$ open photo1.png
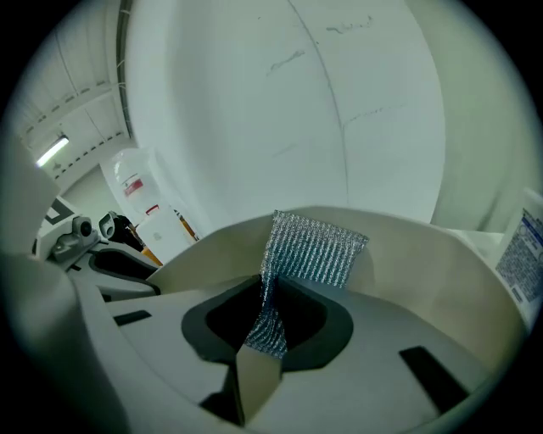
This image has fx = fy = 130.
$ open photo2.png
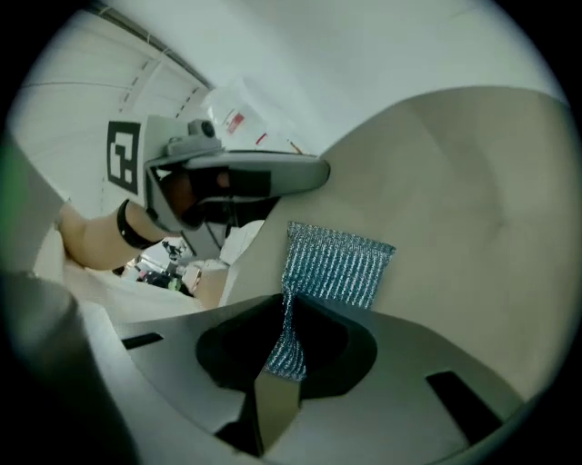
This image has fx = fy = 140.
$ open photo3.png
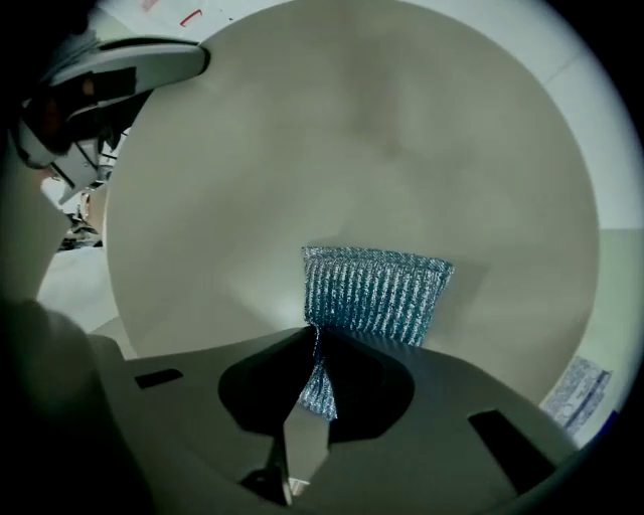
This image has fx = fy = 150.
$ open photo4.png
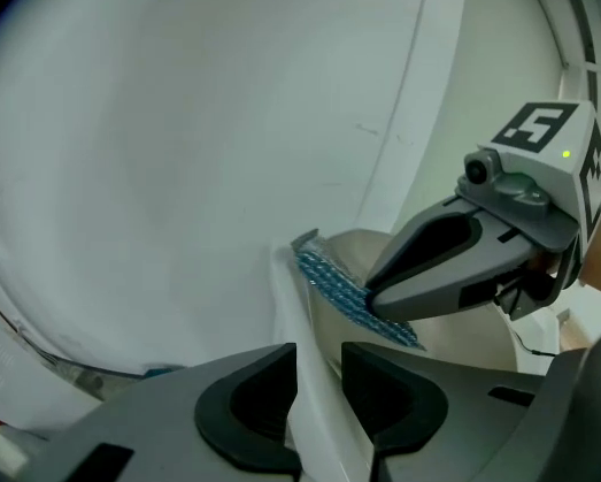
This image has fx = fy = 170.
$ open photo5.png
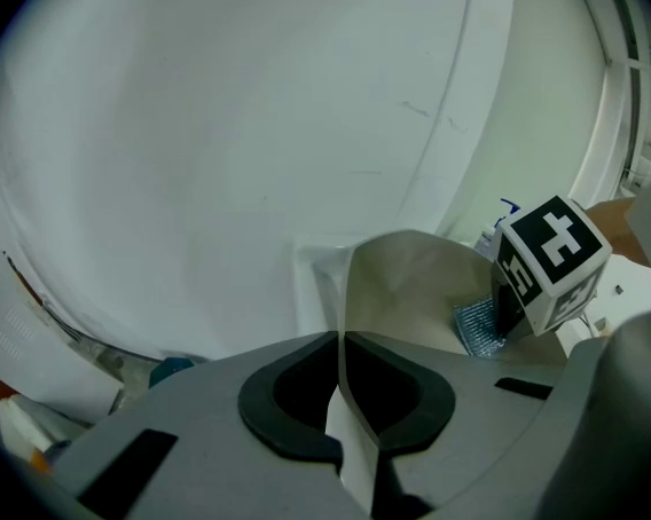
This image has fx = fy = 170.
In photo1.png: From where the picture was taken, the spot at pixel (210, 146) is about 25cm away.
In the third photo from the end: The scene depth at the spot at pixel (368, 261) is 11cm.
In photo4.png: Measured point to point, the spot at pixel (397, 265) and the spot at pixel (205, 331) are 48cm apart.
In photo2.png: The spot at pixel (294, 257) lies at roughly 12cm from the camera.
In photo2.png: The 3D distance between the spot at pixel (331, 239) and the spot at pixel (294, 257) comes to 4cm.
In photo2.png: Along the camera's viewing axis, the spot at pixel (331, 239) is 11cm out.
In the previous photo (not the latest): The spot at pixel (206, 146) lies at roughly 21cm from the camera.
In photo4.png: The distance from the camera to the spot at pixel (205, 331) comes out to 39cm.
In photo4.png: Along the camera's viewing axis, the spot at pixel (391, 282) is 10cm out.
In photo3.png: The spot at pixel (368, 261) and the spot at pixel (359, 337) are 5cm apart.
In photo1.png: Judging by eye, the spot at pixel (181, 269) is 13cm from the camera.
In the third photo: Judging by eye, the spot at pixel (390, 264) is 11cm from the camera.
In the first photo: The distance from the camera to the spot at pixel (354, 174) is 11cm.
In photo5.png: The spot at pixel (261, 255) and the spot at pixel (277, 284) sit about 7cm from each other.
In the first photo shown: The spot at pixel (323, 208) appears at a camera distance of 16cm.
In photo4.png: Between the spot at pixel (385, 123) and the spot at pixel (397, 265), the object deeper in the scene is the spot at pixel (385, 123).
